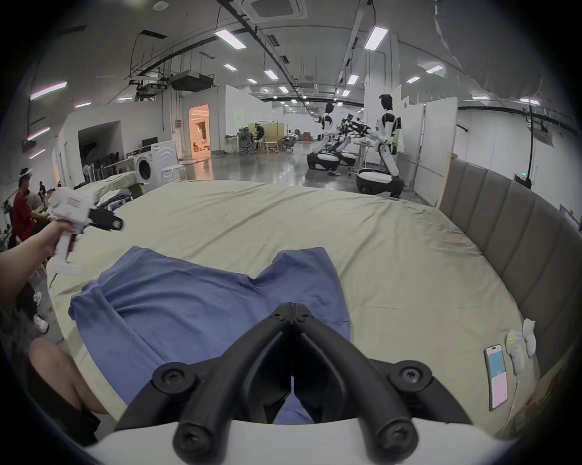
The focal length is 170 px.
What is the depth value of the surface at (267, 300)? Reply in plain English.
Looks like 0.29 m.
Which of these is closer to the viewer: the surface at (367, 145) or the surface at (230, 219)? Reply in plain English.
Should be the surface at (230, 219).
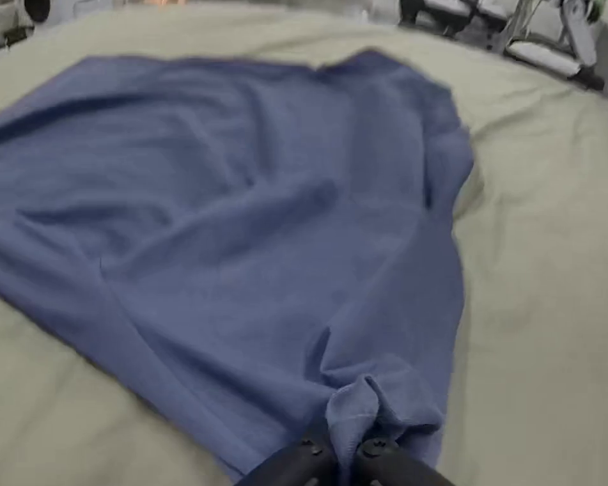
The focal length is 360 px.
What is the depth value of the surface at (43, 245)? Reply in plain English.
Looks like 0.19 m.
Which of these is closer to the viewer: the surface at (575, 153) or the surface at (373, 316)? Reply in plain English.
Should be the surface at (373, 316).
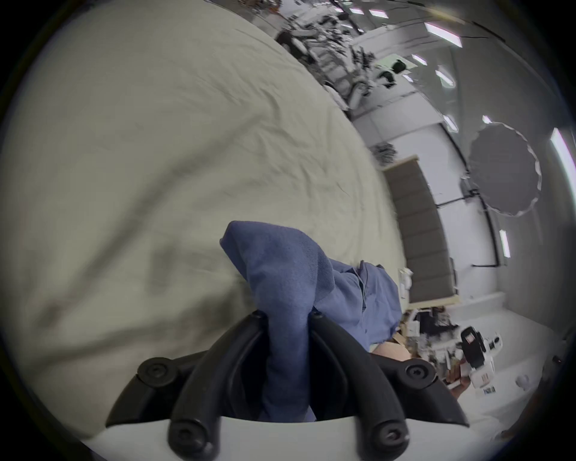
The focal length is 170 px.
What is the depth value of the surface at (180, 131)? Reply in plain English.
Looks like 0.11 m.
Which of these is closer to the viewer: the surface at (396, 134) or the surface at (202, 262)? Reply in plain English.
Should be the surface at (202, 262).
